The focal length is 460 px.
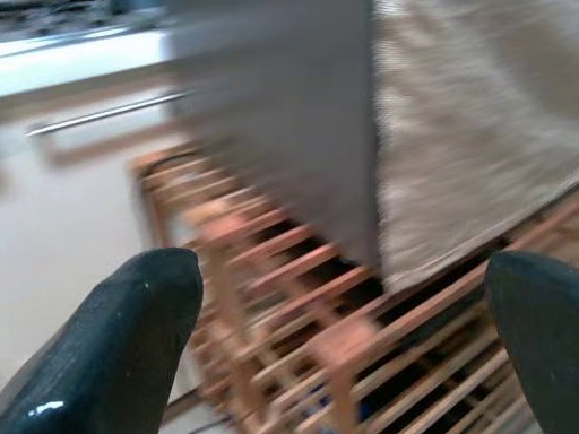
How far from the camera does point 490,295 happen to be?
0.101 metres

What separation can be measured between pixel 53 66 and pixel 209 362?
0.569m

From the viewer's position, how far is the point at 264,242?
0.487m

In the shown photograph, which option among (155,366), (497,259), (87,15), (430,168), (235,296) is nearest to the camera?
(155,366)

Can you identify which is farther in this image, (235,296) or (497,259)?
(235,296)

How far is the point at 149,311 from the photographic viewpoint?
0.242ft

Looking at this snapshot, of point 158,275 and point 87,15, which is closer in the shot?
point 158,275

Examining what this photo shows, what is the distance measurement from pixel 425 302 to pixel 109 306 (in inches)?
14.32

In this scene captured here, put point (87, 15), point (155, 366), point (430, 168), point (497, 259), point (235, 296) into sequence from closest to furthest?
point (155, 366)
point (497, 259)
point (430, 168)
point (235, 296)
point (87, 15)

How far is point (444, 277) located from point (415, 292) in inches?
1.44

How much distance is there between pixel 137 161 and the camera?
71.1cm

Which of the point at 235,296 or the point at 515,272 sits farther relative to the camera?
the point at 235,296

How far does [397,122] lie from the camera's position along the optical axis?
0.308 metres

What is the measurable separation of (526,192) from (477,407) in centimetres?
38.5

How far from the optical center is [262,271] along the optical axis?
0.471 m

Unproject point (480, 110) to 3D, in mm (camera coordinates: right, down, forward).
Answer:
(143, -80, 340)

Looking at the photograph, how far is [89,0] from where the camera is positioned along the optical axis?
2.869ft

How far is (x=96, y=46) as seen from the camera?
63.4cm

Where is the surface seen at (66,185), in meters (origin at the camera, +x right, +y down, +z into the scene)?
(-0.324, -0.045, 0.675)

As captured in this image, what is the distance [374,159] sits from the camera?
1.052ft

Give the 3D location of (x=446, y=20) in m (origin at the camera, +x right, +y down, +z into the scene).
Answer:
(0.099, -0.124, 0.287)

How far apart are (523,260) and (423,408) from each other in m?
0.484

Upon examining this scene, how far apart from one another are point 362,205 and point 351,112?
0.244 feet
